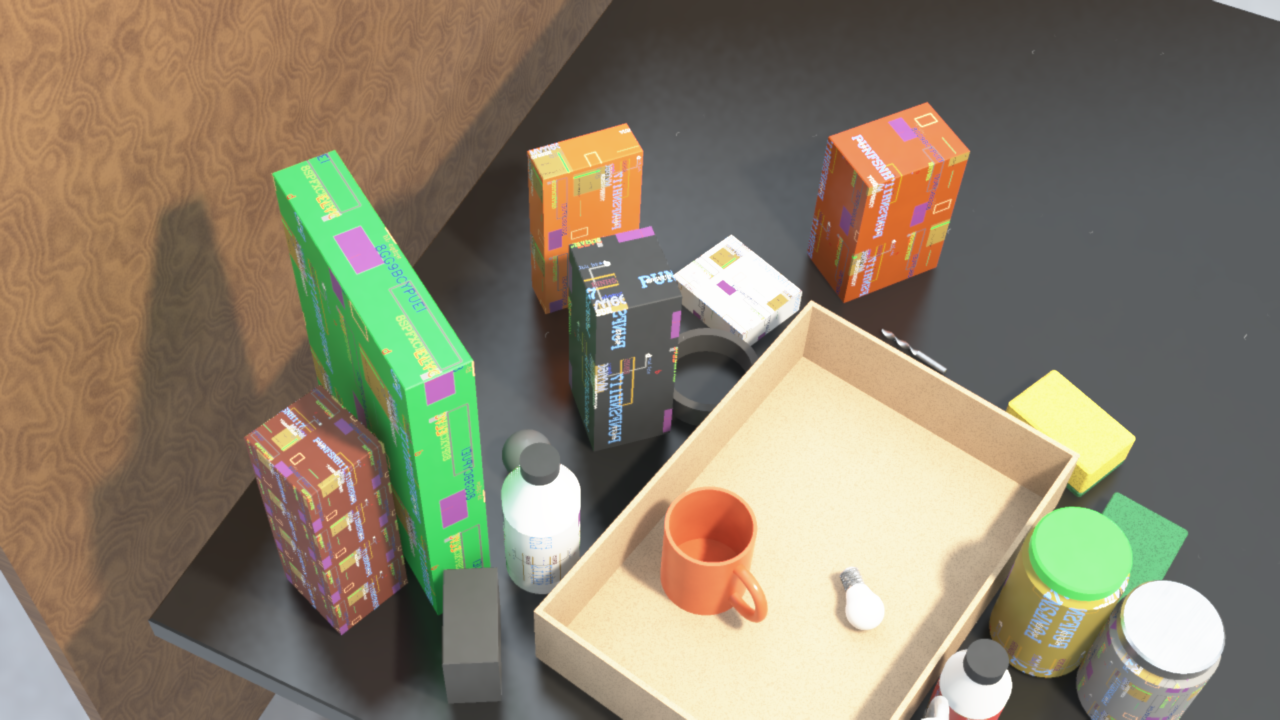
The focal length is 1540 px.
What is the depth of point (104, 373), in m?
1.25
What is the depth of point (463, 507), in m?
1.12
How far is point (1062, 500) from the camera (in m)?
1.31
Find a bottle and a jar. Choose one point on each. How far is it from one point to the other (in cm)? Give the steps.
Bottle: at (540, 520), depth ≈ 115.0 cm
Jar: at (1061, 591), depth ≈ 110.7 cm
Offset in the image plane ≈ 38.1 cm
Depth offset = 115.0 - 110.7 = 4.3 cm
Straight-line distance = √(offset in the image plane² + depth offset²) = √(38.1² + 4.3²) = 38.3 cm
